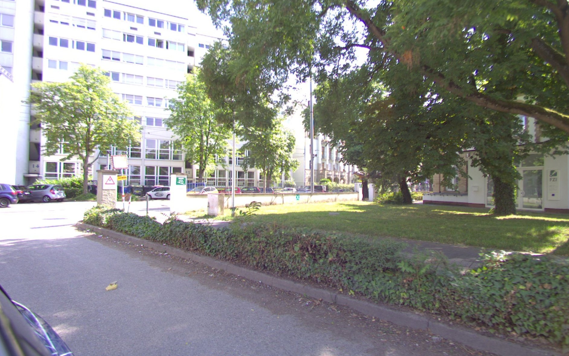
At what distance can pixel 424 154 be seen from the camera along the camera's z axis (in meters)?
10.7

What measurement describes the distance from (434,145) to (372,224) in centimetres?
430

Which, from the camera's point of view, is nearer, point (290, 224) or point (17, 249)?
point (17, 249)

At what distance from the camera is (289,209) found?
1704 centimetres

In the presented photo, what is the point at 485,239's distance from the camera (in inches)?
268

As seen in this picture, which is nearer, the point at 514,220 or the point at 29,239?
the point at 29,239

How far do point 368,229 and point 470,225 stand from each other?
3417 mm

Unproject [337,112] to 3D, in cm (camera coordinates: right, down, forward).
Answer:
(216, -258, 1230)

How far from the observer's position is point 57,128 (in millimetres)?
29809

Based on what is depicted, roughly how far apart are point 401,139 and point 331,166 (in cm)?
6202

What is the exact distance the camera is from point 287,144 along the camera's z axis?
963 inches

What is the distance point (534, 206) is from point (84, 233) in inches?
932

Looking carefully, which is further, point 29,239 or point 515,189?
point 515,189

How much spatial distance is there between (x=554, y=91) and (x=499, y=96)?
634 centimetres

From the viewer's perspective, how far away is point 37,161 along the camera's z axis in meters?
39.7

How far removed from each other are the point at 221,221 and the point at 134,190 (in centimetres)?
2987

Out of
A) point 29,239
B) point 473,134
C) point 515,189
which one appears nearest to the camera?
point 29,239

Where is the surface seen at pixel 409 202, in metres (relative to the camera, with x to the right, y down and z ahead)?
(8.99, 1.69, 21.84)

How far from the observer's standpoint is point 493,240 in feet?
21.9

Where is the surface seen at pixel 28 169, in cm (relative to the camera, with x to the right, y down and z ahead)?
(-3092, -102, 3599)

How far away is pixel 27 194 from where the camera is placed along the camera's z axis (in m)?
19.6

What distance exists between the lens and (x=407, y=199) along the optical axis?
21.8m

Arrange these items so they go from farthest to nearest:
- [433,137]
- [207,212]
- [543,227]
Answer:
[207,212] → [433,137] → [543,227]
